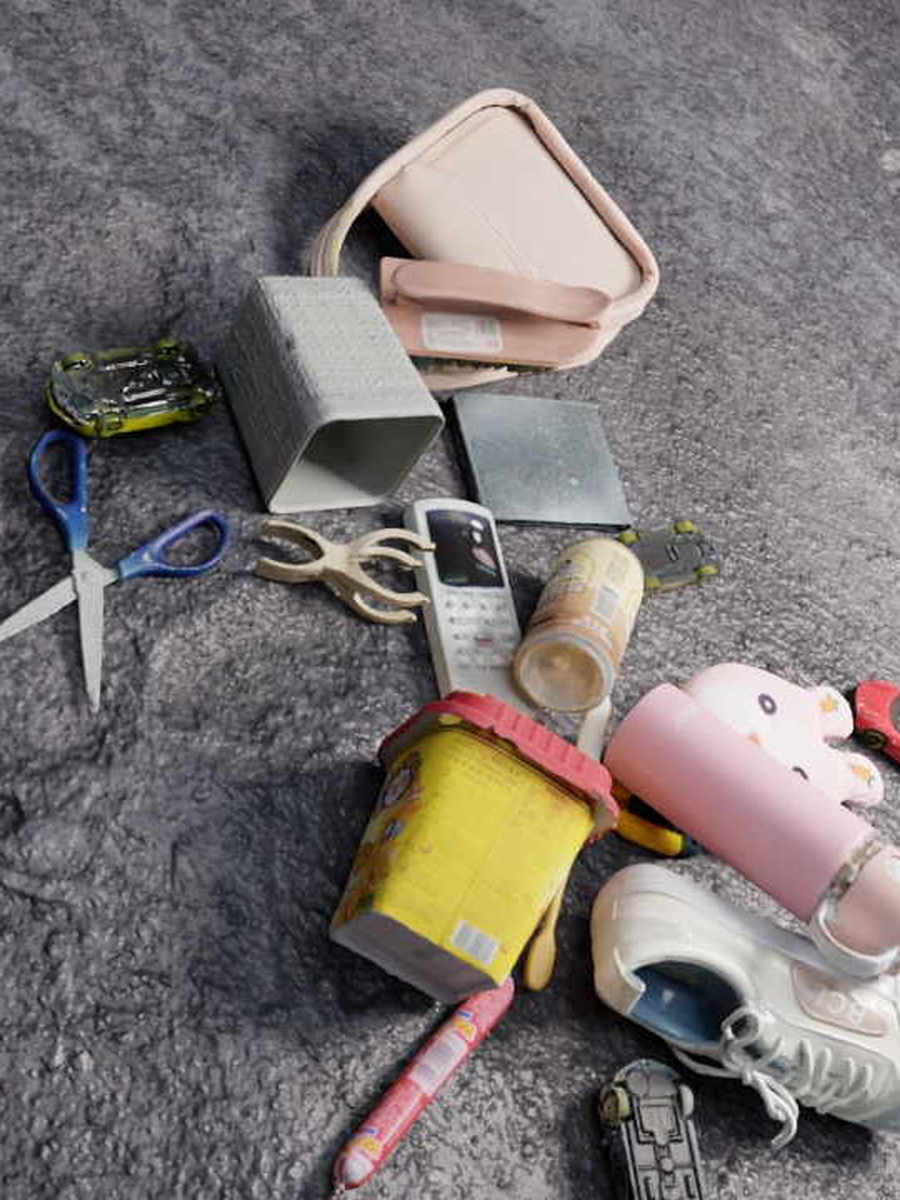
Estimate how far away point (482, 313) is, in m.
0.92
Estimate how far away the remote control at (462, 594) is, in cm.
91.4
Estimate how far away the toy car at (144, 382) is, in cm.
86.4
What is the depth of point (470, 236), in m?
0.99
